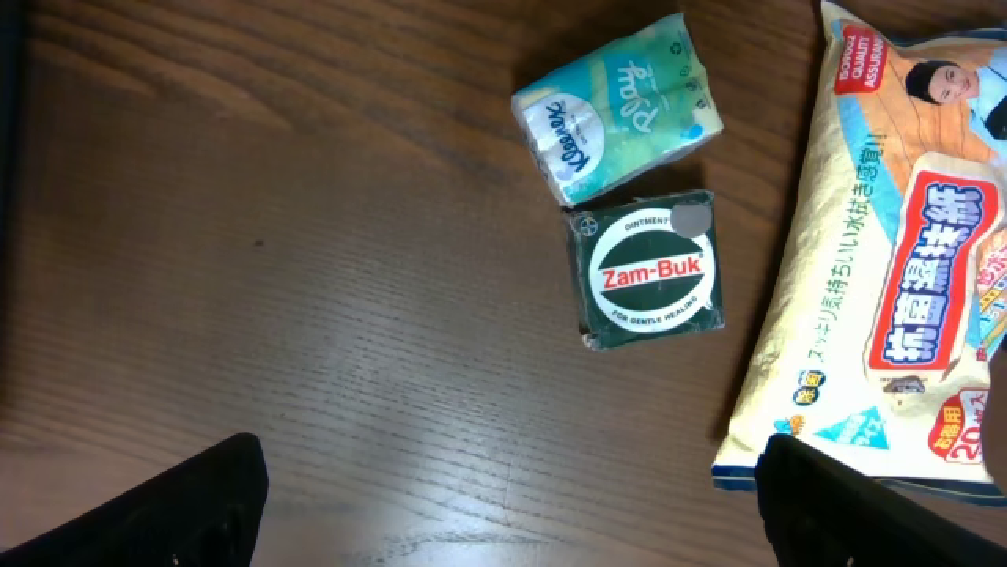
open gripper how much for the green packet at x=617, y=112 in millimetres? A rough figure will do.
Answer:
About 49 millimetres.
I'd like the real length of the green packet at x=617, y=112, please. Use millimetres. A rough figure will do.
Answer:
About 76 millimetres.
Depth estimate for the green packet at x=617, y=112, please. Use millimetres. A rough figure will do.
Answer:
About 203 millimetres.
